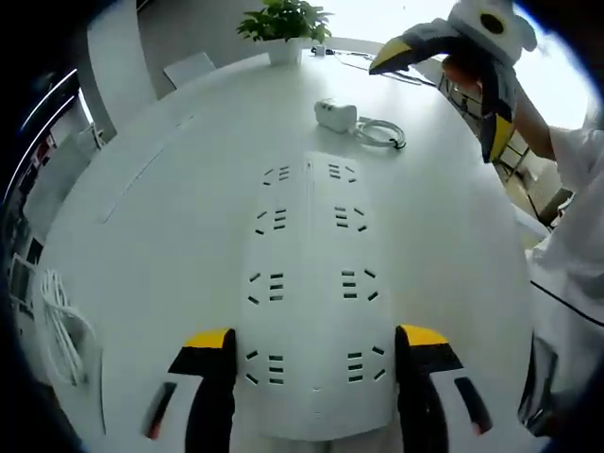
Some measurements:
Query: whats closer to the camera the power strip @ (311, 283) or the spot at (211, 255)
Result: the power strip @ (311, 283)
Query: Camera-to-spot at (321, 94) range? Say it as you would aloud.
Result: thirty-two centimetres
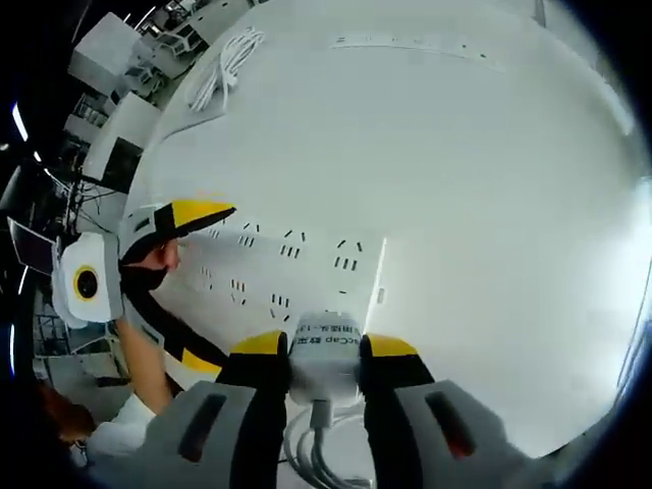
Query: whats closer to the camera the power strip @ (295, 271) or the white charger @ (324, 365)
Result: the white charger
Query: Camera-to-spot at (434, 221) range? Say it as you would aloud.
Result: sixteen centimetres
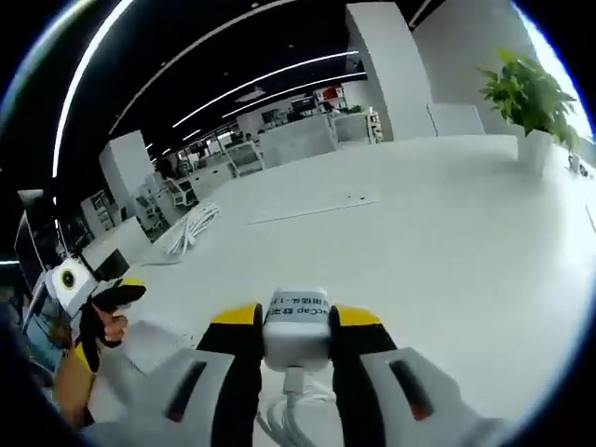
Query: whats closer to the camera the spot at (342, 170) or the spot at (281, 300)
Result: the spot at (281, 300)
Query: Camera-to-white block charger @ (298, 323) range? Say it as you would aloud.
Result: eight centimetres
